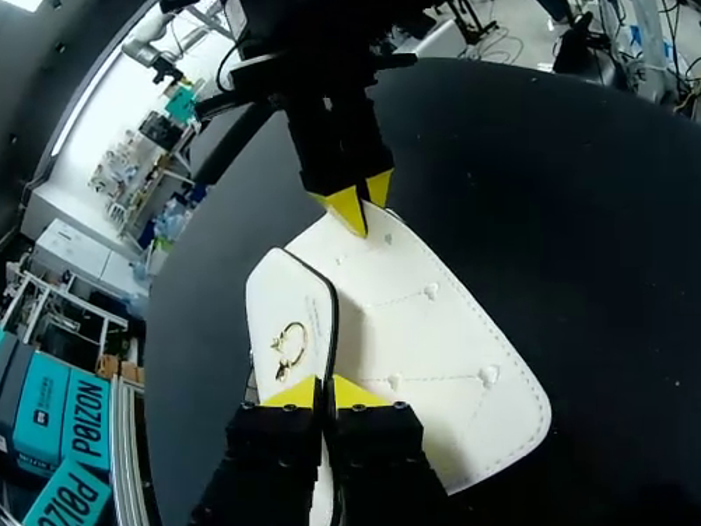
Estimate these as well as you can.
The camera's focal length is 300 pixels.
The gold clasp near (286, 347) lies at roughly 0.150 m from the camera.
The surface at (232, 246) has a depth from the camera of 0.391 m.
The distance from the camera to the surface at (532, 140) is 0.174 m.
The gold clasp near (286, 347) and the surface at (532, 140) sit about 0.217 m from each other.
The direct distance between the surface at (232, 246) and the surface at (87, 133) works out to 5.602 m.
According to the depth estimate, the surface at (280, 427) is 0.075 m from the camera.
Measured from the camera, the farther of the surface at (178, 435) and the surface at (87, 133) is the surface at (87, 133).
